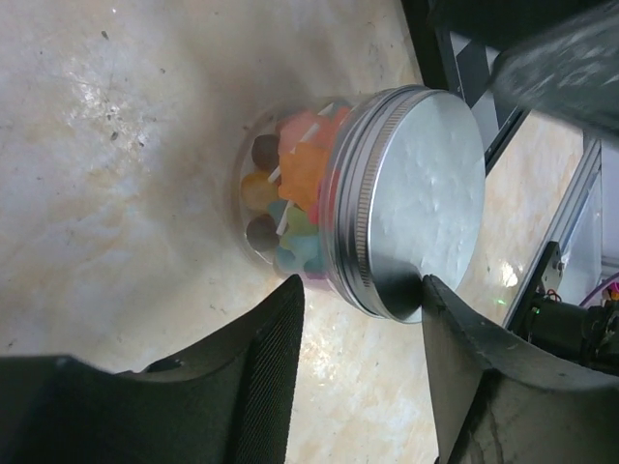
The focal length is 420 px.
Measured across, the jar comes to 7 cm.
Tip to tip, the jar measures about 10 cm.
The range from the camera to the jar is 12 cm.
